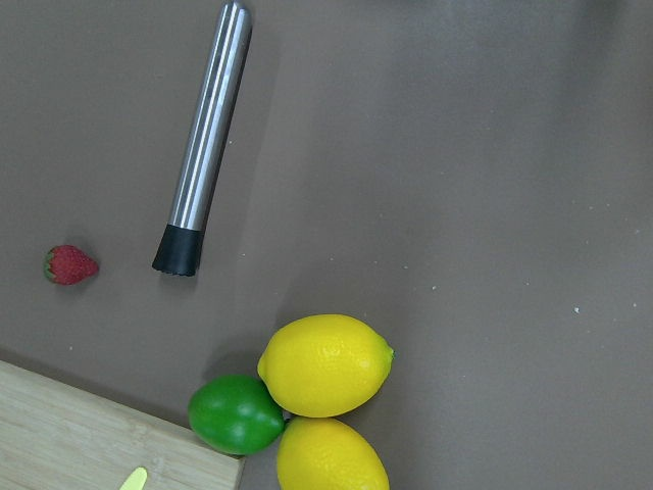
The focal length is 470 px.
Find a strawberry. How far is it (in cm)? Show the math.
Pixel: (66, 265)
Edge pixels: (71, 245), (71, 284)
Size in pixels = 284 - 245 = 39 px
Actual size: about 3.0 cm
Depth = focal length * actual size / size in pixels = 470 * 3.0 / 39 = 36.2 cm
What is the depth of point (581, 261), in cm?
32.5
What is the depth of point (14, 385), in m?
0.39
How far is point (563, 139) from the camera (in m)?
0.33
